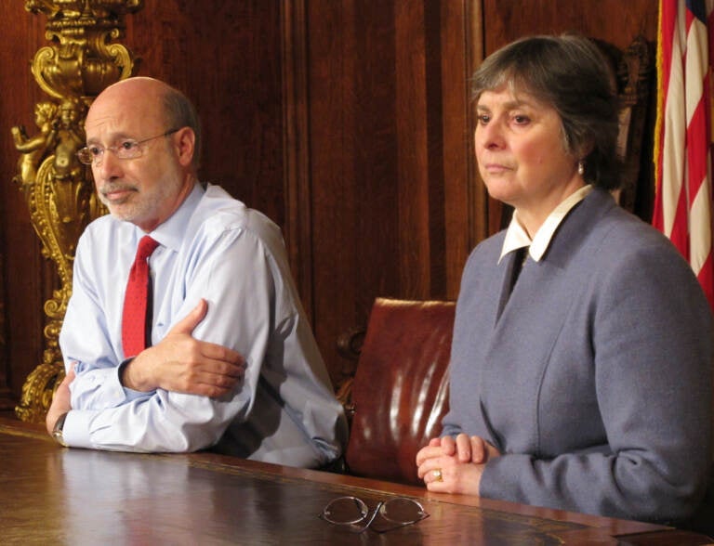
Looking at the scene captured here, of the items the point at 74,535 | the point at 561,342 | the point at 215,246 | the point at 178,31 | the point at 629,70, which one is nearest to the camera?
the point at 74,535

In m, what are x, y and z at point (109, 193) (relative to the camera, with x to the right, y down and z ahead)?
(-0.58, -0.19, 4.58)

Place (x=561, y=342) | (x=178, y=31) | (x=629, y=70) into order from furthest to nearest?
(x=178, y=31)
(x=629, y=70)
(x=561, y=342)

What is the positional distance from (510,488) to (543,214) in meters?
0.58

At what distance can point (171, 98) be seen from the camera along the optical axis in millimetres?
4695

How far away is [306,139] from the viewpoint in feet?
30.8

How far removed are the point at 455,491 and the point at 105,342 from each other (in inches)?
61.1

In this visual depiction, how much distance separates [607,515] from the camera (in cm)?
310

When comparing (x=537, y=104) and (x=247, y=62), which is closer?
(x=537, y=104)

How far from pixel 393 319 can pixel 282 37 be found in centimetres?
502

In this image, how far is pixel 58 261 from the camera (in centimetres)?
700

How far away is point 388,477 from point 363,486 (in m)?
1.39

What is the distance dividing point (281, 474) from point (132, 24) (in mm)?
5832

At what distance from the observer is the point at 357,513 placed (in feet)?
8.65

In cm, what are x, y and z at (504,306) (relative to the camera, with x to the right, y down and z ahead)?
(27, 6, 359)

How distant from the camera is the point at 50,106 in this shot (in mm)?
6931

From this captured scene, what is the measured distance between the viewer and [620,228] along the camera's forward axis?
128 inches

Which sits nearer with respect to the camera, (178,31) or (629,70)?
(629,70)

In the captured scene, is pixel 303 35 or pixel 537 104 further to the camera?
pixel 303 35

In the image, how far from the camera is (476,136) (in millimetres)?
3607

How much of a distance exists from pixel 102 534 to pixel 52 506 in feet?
1.28

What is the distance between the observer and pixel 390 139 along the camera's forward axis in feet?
29.4

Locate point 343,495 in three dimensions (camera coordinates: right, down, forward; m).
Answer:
(-0.02, 0.34, 3.02)
